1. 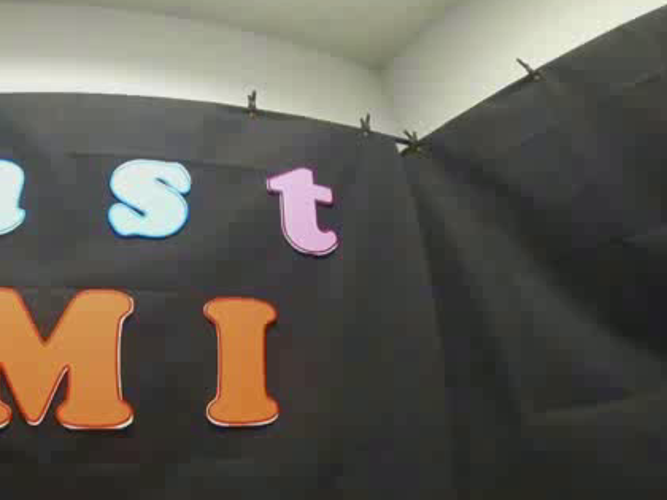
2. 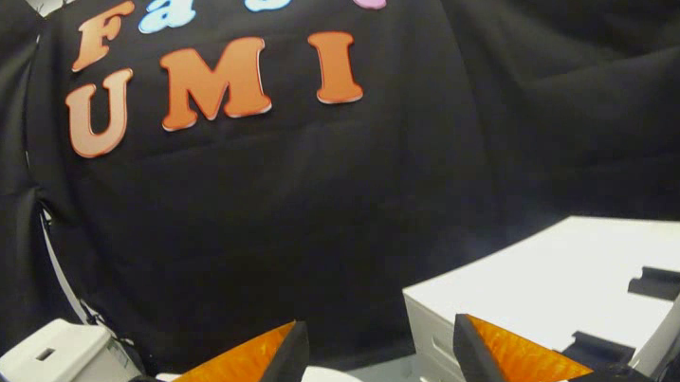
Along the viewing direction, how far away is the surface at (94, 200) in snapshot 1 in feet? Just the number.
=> 4.2
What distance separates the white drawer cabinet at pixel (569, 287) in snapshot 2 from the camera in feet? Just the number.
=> 1.2
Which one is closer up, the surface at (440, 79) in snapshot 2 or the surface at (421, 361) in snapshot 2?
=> surface at (421, 361) in snapshot 2
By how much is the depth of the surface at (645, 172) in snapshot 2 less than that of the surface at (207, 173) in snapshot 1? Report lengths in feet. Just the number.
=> 2.8
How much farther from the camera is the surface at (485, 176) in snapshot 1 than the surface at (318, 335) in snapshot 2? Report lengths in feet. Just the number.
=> 1.4
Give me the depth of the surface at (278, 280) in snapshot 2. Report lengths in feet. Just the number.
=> 3.7
